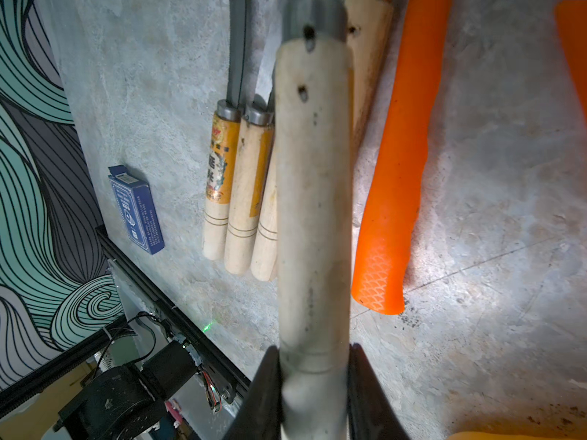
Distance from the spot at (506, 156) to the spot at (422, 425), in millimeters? 193 millimeters
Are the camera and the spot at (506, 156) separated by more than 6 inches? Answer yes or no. No.
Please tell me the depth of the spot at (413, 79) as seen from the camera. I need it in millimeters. 97 millimeters.
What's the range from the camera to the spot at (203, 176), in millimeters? The camera is 238 millimeters from the spot at (203, 176).
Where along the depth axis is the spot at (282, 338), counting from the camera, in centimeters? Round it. Its depth is about 7 centimeters.
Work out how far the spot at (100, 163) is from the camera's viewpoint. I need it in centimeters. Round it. 39 centimeters, roughly.
